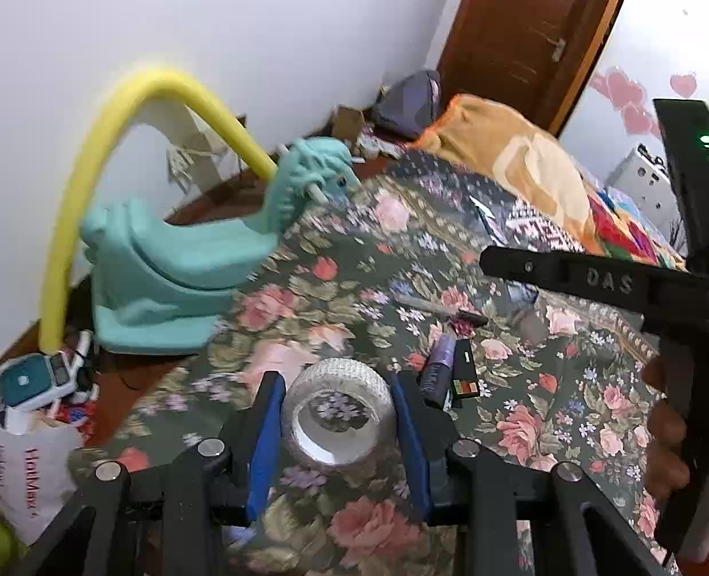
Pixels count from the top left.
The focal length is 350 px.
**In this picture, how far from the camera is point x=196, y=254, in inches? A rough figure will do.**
26

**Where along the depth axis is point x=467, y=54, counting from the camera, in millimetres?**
2126

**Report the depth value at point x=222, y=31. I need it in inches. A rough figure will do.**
26

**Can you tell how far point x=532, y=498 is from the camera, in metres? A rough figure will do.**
0.06

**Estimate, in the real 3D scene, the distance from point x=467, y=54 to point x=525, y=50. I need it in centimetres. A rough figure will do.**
45

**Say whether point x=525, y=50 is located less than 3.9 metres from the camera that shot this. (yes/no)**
yes

